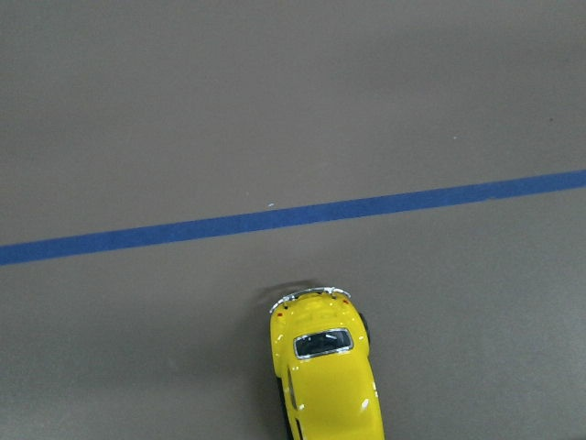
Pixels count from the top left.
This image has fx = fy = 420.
The z-distance from the camera to the point at 100,379 is 21.0 cm.
From the lens, the point at 442,74 is about 24.6 cm away.
The point at 475,331 sits 22.5 cm from the camera.
From the viewpoint of this photo, the point at 343,229 is 22.9 cm away.
